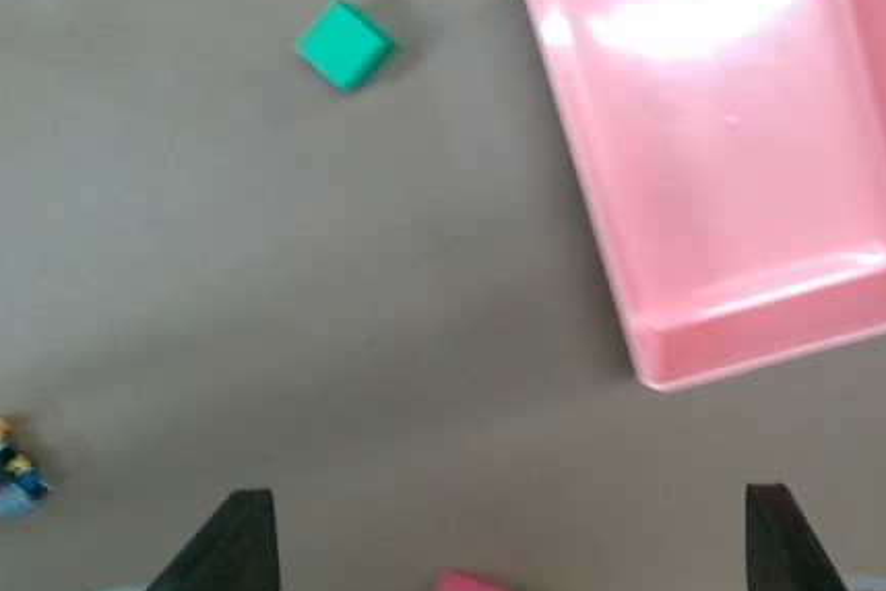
If one were laid flat on top of the other, which could completely hide the other from above, the pink tray at x=732, y=42 or the green cube at x=341, y=46? Answer: the pink tray
For the sentence 'the pink tray at x=732, y=42 is ___ than the green cube at x=341, y=46', which word would give a correct statement, smaller or bigger? Answer: bigger
Which way should I slide the picture under the crop box to centre the pink tray at x=732, y=42, left or right? Answer: left
